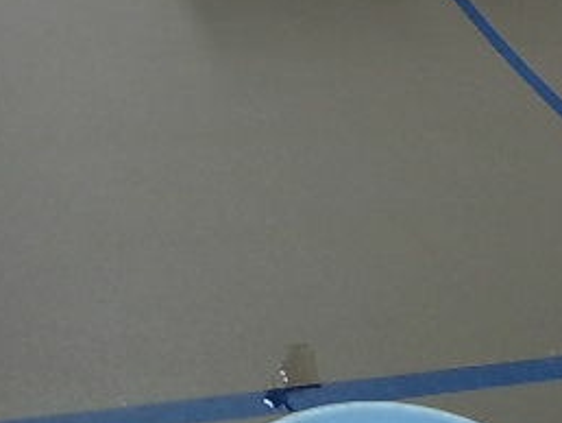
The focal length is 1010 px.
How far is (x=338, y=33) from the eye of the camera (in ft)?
1.775

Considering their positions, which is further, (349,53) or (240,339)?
(349,53)

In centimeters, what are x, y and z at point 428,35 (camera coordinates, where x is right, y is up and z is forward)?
(8.1, 9.7, 54.9)

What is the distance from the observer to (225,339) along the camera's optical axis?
12.91 inches

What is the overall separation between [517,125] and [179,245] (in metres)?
0.187

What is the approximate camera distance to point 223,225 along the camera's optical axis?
0.380m

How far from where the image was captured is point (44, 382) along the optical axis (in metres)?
0.304

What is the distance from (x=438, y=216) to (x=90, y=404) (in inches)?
6.47

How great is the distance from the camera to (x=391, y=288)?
0.357 metres

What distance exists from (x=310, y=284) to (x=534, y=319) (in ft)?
0.259

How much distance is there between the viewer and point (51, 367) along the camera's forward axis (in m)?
0.310

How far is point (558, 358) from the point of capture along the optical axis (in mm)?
334

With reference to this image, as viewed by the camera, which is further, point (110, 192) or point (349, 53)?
point (349, 53)

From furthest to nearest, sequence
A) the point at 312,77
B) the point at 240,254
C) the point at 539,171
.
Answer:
the point at 312,77 > the point at 539,171 > the point at 240,254

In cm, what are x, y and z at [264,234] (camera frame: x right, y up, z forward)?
(-0.6, -0.8, 37.9)

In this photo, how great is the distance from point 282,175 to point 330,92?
8.2cm

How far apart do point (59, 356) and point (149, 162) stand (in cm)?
11.9

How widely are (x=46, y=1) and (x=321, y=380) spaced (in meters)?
0.315

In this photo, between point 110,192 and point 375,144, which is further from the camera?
point 375,144

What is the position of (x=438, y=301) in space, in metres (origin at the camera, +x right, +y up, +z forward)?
(0.055, -0.032, 0.354)

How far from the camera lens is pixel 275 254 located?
0.369 metres

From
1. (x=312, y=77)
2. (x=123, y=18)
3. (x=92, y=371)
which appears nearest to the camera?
(x=92, y=371)

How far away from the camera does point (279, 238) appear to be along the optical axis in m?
0.377
